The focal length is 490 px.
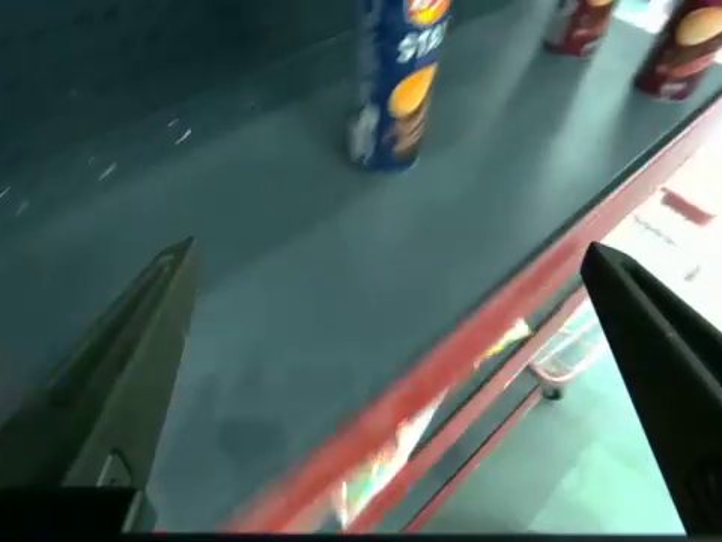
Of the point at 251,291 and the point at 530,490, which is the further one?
the point at 530,490

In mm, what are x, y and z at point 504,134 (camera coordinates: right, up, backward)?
(148, 140, -509)

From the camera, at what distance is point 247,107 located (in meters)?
0.493

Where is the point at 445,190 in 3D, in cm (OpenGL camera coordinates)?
(7.7, 7.3, -45.2)

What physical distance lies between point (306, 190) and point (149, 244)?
141mm

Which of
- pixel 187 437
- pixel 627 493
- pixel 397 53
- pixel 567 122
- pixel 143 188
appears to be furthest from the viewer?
pixel 627 493

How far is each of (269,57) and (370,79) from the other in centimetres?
13.7

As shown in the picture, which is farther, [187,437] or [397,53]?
[397,53]

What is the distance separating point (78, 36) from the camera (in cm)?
35.1

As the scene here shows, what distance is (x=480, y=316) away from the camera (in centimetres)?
36.9

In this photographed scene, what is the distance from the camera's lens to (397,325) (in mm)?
357

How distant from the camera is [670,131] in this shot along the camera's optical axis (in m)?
0.528

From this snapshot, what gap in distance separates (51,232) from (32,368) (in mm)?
130

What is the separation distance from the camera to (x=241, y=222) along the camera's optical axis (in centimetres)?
42.0

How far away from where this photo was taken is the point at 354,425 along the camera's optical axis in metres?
0.311

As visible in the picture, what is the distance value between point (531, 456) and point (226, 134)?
3.628ft

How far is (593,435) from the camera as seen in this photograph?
1.270 meters

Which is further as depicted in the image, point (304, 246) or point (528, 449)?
point (528, 449)

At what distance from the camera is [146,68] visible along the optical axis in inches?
15.74

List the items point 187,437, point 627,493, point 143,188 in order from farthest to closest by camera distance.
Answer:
1. point 627,493
2. point 143,188
3. point 187,437

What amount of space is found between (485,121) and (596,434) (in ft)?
3.482

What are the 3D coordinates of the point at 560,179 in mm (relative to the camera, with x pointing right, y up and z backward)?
(187, 85, -464)

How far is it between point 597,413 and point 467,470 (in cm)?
43.3
